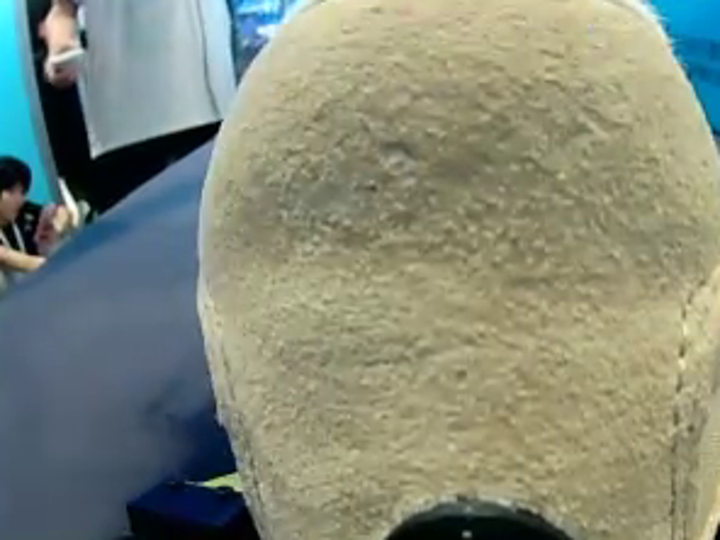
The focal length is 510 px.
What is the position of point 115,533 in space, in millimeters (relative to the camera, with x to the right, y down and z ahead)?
(-88, 83, 141)

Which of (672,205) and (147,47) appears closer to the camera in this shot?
(672,205)

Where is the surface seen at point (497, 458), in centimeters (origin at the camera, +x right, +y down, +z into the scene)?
(1.4, 2.1, 5.2)

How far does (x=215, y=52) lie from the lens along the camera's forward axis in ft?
3.670

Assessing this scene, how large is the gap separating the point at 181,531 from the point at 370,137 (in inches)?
2.66

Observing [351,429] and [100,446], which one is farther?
[100,446]

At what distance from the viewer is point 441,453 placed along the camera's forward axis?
5.4 cm

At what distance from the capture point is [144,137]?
1033 mm

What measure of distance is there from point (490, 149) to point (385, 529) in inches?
1.76

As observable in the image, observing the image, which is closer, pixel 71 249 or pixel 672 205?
pixel 672 205

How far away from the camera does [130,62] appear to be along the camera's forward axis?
0.979 meters

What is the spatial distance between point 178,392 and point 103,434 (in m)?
0.040

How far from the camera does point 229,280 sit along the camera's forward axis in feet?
0.217

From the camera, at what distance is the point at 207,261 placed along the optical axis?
0.228ft

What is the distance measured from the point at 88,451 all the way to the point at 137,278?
167 mm

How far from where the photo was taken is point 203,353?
0.228 metres

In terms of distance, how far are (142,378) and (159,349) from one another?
0.077ft

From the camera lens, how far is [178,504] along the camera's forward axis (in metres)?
0.081

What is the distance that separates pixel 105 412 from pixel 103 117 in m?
0.962

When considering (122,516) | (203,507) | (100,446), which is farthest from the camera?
(100,446)

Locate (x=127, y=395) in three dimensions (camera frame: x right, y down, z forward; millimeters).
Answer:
(-108, 54, 211)

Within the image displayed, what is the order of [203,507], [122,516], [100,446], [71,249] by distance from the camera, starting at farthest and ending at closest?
[71,249]
[100,446]
[122,516]
[203,507]

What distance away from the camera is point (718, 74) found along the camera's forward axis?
36.2cm
